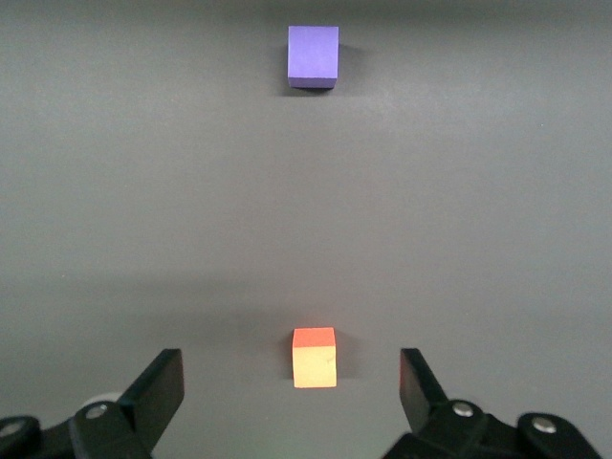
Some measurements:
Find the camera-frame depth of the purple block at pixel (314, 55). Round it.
about 18 inches

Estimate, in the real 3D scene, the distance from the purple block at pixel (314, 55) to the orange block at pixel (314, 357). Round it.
about 16 inches

